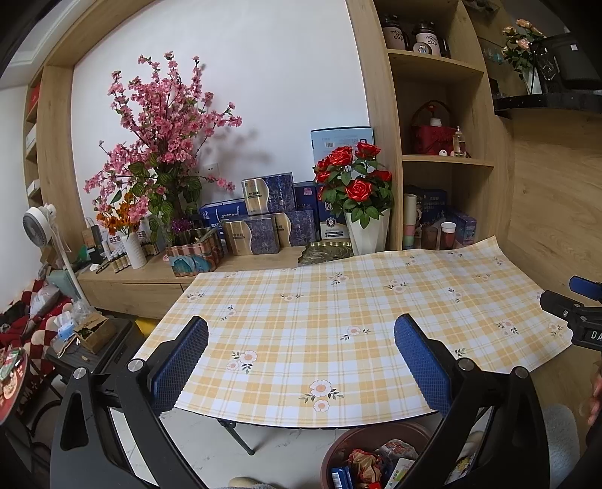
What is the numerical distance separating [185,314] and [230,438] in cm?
52.8

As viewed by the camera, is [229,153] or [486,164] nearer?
[486,164]

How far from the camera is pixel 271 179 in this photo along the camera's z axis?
2.999 ft

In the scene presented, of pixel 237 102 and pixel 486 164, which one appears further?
pixel 237 102

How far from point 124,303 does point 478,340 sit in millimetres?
1569

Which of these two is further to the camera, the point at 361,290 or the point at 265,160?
the point at 265,160

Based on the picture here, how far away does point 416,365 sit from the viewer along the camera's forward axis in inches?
3.33

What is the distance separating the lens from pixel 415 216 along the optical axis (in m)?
0.770

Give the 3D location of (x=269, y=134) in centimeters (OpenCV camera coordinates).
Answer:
(-13.9, -54.6, 99.6)

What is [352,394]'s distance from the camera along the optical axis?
1.122 feet

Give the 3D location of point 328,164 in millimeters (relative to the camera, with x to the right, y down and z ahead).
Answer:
(98, -293, 748)

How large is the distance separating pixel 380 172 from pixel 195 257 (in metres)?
0.775

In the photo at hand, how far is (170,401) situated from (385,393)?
38.5cm

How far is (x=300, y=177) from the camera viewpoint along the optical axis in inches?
42.06

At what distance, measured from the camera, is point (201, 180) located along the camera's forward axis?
1.071 meters

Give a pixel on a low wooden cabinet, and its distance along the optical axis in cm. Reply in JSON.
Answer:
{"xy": [151, 278], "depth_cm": 95.2}

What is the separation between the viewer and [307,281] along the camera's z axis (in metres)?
0.716

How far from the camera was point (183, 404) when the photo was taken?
0.332m

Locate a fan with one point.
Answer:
(38, 226)
